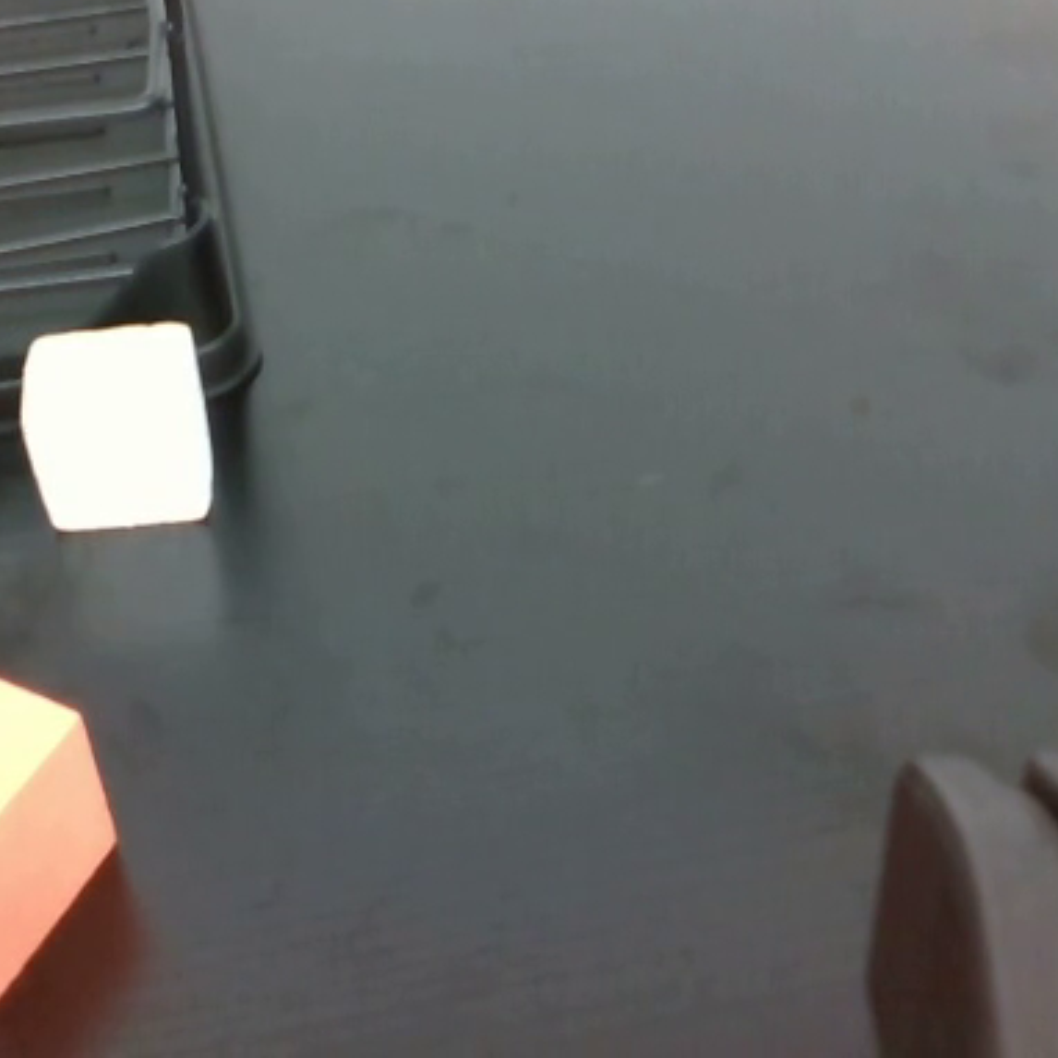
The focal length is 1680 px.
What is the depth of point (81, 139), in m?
0.475
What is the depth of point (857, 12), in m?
0.515
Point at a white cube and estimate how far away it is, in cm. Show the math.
Pixel: (112, 394)
Edges: (106, 331), (125, 527)
Span in pixels = sqrt((125 - 106)^2 + (527 - 331)^2) = 197 px
True span: about 4.3 cm
Depth = focal length * true span / span in pixels = 1680 * 4.3 / 197 = 36.7 cm
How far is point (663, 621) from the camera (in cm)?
33.8
